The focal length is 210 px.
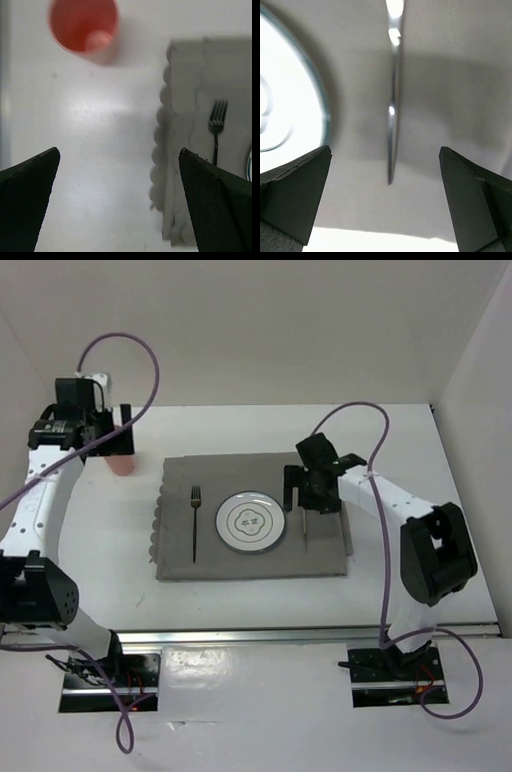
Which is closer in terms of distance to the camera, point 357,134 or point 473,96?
point 473,96

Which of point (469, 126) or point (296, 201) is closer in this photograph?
point (296, 201)

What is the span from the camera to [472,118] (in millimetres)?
157

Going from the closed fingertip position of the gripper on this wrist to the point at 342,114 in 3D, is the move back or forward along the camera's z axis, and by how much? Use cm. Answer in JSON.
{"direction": "forward", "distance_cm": 2.4}

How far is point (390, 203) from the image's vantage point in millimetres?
217

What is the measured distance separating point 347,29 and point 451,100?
89 mm

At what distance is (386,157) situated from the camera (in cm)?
18.9

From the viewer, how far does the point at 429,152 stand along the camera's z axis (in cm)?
17.9

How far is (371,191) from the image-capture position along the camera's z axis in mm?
213

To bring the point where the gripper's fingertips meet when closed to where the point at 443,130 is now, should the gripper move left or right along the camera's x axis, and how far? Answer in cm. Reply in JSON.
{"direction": "right", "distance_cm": 4.8}

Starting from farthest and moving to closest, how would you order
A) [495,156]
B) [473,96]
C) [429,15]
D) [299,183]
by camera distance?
[495,156], [473,96], [429,15], [299,183]

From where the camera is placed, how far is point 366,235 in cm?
27.0

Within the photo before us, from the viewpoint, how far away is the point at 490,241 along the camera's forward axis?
7.3 centimetres

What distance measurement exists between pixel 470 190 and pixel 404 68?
9.3 cm

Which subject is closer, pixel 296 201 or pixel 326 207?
pixel 296 201

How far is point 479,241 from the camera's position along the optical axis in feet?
0.269

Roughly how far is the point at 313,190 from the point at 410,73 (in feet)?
0.328

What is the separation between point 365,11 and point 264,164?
175 millimetres

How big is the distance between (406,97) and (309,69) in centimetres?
7.4

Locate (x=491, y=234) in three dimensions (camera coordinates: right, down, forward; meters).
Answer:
(0.038, 0.039, 0.072)

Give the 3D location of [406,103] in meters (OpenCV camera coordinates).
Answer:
(0.016, -0.018, 0.160)

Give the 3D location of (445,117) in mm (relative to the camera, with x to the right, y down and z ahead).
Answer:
(47, -7, 160)

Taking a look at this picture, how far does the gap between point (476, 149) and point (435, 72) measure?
0.249 ft

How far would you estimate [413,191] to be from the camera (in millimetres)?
204

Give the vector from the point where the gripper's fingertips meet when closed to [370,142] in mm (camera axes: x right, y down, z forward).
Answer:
(-13, -3, 35)

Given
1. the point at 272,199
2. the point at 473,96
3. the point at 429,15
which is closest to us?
the point at 272,199

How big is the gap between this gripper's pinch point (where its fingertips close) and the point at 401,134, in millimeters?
31
